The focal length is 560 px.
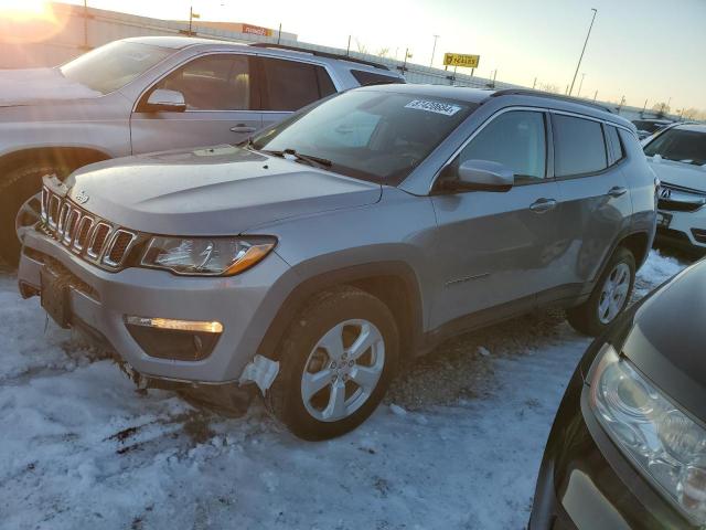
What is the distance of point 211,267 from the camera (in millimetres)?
2256

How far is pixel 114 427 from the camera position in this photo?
2.61 metres

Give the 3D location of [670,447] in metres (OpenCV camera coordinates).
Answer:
(0.77, 0.45, 1.37)

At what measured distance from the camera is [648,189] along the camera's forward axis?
445 centimetres

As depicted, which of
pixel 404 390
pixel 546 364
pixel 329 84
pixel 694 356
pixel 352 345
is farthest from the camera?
pixel 329 84

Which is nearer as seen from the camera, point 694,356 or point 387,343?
point 694,356

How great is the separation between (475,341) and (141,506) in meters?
2.65

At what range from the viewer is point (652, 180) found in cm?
457

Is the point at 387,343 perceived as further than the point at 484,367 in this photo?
No

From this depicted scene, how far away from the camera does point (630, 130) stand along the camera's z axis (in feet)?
14.8

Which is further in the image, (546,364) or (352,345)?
(546,364)

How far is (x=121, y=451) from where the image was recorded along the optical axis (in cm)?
248

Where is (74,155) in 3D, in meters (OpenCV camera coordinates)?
(-2.02, -0.79, 4.06)

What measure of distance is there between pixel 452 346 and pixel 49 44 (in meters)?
18.3

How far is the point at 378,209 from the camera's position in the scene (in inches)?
104

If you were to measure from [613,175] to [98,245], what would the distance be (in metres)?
3.51

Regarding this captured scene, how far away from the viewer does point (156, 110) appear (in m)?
4.43

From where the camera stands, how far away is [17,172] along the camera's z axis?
3.88 meters

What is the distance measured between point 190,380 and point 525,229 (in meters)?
2.08

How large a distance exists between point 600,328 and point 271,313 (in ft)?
10.8

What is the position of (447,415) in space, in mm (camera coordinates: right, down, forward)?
(527, 841, 3133)

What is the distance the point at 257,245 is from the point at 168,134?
2687mm

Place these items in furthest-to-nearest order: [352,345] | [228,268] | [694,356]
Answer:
1. [352,345]
2. [228,268]
3. [694,356]
